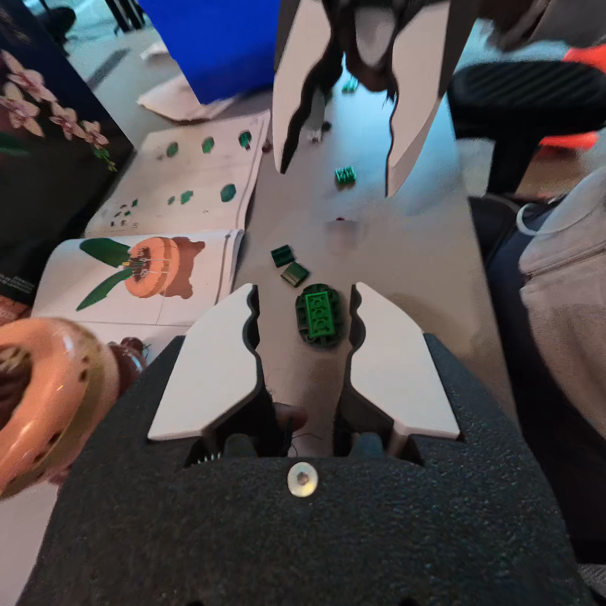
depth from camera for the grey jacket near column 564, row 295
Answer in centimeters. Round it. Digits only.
19

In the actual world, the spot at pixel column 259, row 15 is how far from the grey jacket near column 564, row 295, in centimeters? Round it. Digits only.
40

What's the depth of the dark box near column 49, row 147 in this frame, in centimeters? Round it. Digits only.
24

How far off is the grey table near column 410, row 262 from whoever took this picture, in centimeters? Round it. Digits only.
19

